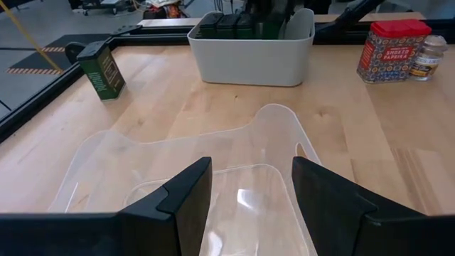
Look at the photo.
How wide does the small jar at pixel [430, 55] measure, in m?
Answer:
In reality, the small jar at pixel [430, 55] is 0.034 m wide.
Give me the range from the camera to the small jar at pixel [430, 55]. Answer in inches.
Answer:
In camera coordinates, the small jar at pixel [430, 55] has a depth of 13.1 in.
